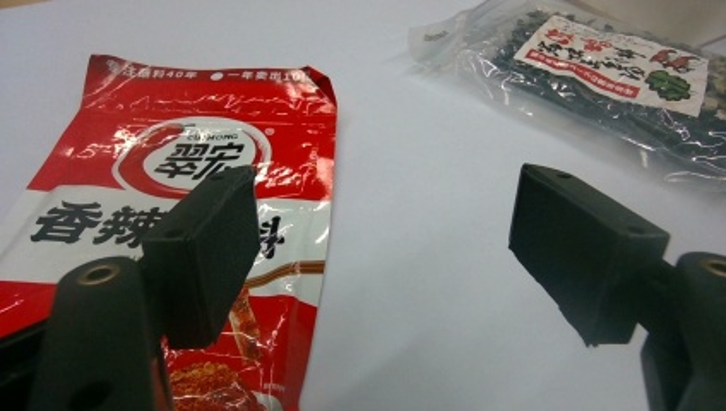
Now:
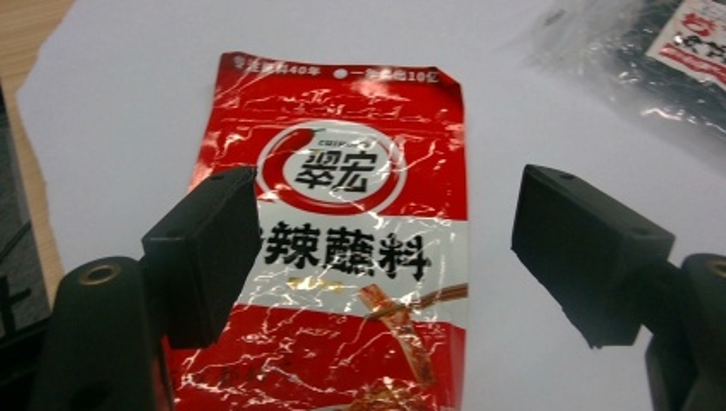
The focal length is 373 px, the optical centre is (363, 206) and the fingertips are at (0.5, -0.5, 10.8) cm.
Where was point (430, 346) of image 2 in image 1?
[264, 320]
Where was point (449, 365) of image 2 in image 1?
[285, 340]
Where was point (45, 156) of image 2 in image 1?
out of view
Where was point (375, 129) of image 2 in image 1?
[246, 123]
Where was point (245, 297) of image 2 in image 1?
[56, 277]
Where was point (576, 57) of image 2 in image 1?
[453, 63]
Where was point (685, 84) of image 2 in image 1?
[550, 80]
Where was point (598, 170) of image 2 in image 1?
[475, 156]
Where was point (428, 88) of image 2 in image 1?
[303, 86]
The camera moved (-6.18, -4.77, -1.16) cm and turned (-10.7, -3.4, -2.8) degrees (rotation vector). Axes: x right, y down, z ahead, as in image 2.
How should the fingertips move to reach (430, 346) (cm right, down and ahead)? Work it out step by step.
Match in image 1: (264, 320)
Lens distortion: small
Corrected for the turn = (264, 320) rotated by (10.7, 3.4, 2.8) degrees = (287, 242)
Shift in x = 287 - 430 = -143 px
Pixels from centre = 287 - 363 = -76 px
Depth = (focal length * move right - pixels from centre * move ahead) / shift = (373 * (-6.18) - (-76) * (-1.16)) / (-143) = (-2305.14 - 88.16) / (-143) = -2393.3 / (-143) = 16.7 cm
Right of the camera = (x - centre x) * depth / focal length = (430 - 363) * 16.7 / 373 = 3.0 cm
Down from the camera = (y - centre y) * depth / focal length = (346 - 206) * 16.7 / 373 = 6.3 cm
Offset = (right, down, depth) - fingertips = (3.0, 6.3, 16.7) - (0.5, -0.5, 10.8) = (2.5, 6.8, 5.9) cm
Between the fingers? no
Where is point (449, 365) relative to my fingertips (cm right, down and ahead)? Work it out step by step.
Match in image 1: (285, 340)
Lens distortion: small
Corrected for the turn = (285, 340) rotated by (10.7, 3.4, 2.8) degrees = (307, 261)
Shift in x = 307 - 449 = -142 px
Pixels from centre = 307 - 363 = -56 px
Depth = (focal length * move right - pixels from centre * move ahead) / shift = (373 * (-6.18) - (-56) * (-1.16)) / (-142) = (-2305.14 - 64.96) / (-142) = -2370.1 / (-142) = 16.7 cm
Right of the camera = (x - centre x) * depth / focal length = (449 - 363) * 16.7 / 373 = 3.9 cm
Down from the camera = (y - centre y) * depth / focal length = (365 - 206) * 16.7 / 373 = 7.1 cm
Offset = (right, down, depth) - fingertips = (3.9, 7.1, 16.7) - (0.5, -0.5, 10.8) = (3.4, 7.6, 5.9) cm
Between the fingers? no
